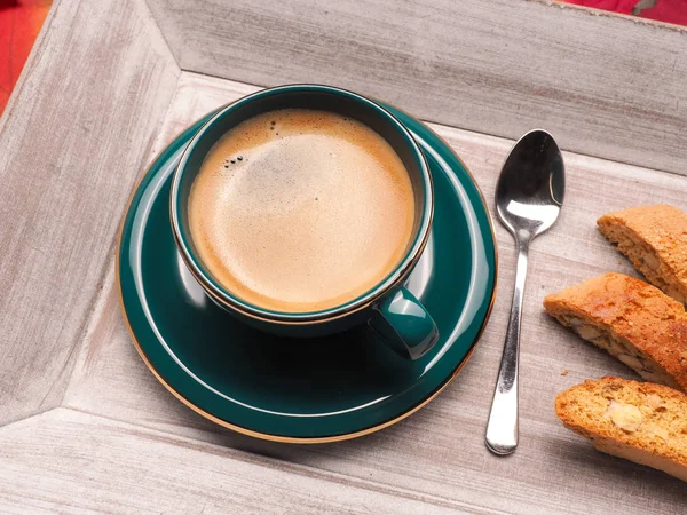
camera to the biscotti cookie at pixel (628, 324) distance pls
Tell me briefly.

Depth: 41.4 cm.

how far apart the espresso coffee at pixel (300, 210) and the spoon handle at pixel (508, 371)
Tell me briefly.

About 10.7 cm apart.

I'm checking: the green saucer further than 70 cm from the camera?

no

Could you estimate how far the spoon handle at pixel (508, 371) is from the camera? Answer in a sentence.

It's 42.5 cm away.

What distance is the surface at (369, 218) from the camera at? Tell me briefly.

About 39.5 cm.

is the metal teaspoon more distant from the lens than the green espresso cup

yes

What's the distance to the surface at (262, 177) from the camera position? Tell me briefly.

Depth: 40.3 cm.

Camera distance of the espresso coffee? Answer in a sentence.

Its depth is about 39.7 cm.

